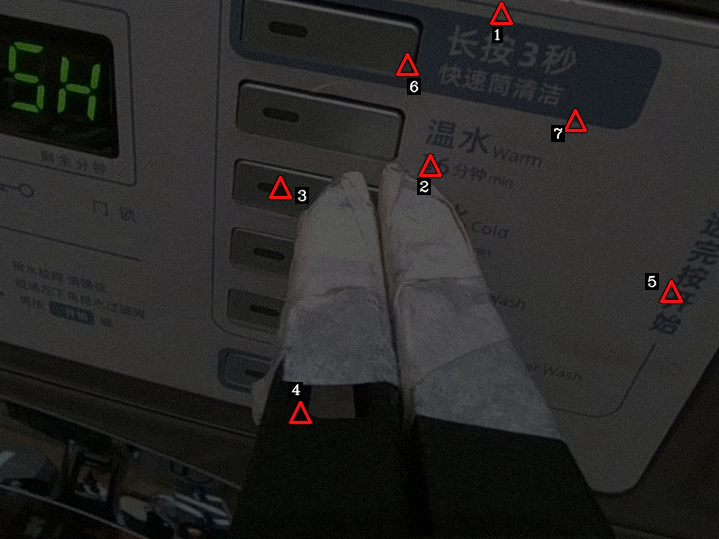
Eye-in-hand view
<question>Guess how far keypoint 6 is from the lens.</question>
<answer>11.3 cm</answer>
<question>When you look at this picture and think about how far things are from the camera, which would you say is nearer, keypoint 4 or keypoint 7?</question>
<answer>keypoint 4</answer>
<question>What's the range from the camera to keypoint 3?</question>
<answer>13.2 cm</answer>
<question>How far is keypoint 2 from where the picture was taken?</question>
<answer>12.4 cm</answer>
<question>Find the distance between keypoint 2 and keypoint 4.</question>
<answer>5.6 cm</answer>
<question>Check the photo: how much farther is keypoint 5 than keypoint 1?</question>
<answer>2.8 cm</answer>
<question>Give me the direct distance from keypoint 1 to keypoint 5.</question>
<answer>6.0 cm</answer>
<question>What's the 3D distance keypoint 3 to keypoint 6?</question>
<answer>3.3 cm</answer>
